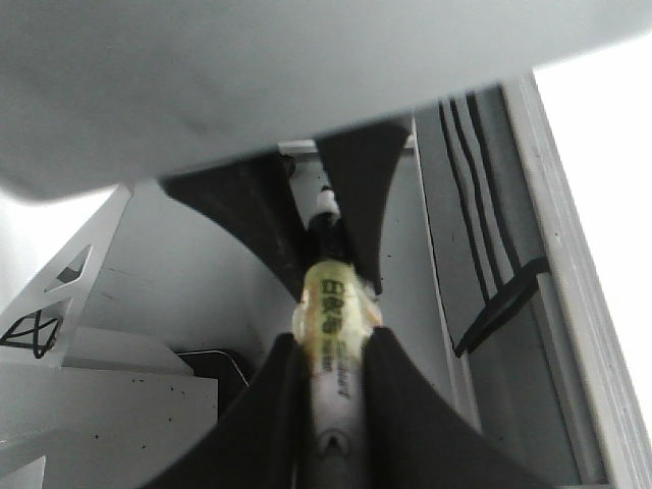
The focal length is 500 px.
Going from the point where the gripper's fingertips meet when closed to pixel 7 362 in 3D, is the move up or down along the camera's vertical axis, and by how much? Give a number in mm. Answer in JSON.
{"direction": "down", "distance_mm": 86}

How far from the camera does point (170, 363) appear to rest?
828mm

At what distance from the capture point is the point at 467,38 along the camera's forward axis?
6.7 cm

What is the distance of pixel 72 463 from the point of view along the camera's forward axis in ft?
1.667

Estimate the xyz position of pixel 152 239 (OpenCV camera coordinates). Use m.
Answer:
(-0.426, 0.015, 1.200)

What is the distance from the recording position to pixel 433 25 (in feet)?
0.213

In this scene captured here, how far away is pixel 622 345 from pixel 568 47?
0.201 m

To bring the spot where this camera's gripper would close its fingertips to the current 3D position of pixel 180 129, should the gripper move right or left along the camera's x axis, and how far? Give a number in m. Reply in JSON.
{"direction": "left", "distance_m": 0.023}

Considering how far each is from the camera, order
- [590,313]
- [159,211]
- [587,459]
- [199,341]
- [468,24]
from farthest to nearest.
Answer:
[159,211], [199,341], [587,459], [590,313], [468,24]

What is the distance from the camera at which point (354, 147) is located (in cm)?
11.3

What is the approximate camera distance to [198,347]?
1075mm

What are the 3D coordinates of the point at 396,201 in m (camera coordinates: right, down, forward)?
(0.166, -0.081, 1.239)

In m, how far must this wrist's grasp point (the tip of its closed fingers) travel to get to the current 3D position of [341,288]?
0.020

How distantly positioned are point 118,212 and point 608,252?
365 mm

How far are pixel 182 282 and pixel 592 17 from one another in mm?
1155

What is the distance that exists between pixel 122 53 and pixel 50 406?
0.535m

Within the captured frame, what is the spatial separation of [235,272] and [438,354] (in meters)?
0.489

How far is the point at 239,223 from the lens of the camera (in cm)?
12.6

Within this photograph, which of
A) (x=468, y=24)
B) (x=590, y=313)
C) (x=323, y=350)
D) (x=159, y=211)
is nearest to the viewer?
(x=468, y=24)

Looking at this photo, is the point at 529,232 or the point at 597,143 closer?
the point at 597,143

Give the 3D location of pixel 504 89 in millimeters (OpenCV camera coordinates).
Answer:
(108, -89, 310)

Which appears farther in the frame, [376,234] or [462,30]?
[376,234]

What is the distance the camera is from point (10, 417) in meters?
0.448

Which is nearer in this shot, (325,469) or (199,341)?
(325,469)

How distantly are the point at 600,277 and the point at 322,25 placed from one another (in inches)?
8.94

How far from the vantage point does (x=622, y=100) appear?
0.252 meters

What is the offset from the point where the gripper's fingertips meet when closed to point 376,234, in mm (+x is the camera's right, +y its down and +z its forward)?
(12, -32, 19)
